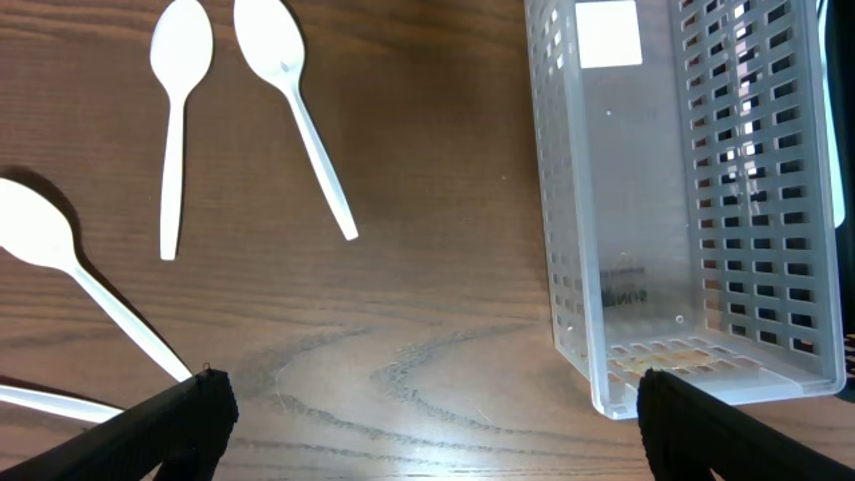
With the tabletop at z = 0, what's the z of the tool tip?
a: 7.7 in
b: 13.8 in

a: 7.7 in

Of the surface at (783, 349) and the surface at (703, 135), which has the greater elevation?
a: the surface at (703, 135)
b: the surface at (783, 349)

b: the surface at (783, 349)

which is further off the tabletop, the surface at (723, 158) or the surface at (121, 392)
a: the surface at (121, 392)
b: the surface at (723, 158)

b: the surface at (723, 158)

